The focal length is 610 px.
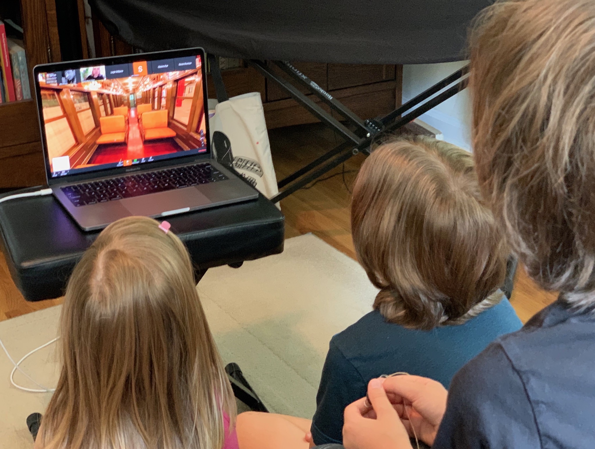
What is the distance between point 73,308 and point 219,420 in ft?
0.94

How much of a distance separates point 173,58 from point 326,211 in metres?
1.20

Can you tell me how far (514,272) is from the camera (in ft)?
5.45

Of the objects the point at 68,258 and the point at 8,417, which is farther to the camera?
the point at 8,417

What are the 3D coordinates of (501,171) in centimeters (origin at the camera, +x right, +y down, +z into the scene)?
(15, -4, 45)

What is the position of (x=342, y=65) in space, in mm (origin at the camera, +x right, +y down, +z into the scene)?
(200, -701, 2693)

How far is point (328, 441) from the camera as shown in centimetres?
97

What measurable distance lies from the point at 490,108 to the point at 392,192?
486mm

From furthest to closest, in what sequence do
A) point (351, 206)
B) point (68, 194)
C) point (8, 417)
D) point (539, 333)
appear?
point (8, 417)
point (68, 194)
point (351, 206)
point (539, 333)

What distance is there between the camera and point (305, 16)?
172cm

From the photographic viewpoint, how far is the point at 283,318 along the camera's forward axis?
5.86 feet

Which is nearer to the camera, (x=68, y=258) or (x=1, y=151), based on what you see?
(x=68, y=258)

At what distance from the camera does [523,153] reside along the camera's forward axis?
0.42m

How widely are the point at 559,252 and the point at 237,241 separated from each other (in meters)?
0.77

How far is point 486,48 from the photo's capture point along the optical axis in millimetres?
458

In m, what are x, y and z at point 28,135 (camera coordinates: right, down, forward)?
(-0.90, -0.29, 2.03)

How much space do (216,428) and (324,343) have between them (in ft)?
2.54

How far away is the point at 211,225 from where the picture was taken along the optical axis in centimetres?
113

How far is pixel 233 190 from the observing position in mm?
1245

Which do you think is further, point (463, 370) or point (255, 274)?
point (255, 274)

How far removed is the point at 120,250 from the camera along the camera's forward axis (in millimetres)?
876

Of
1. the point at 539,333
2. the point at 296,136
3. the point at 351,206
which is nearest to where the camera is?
the point at 539,333

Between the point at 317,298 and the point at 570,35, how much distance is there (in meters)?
1.53
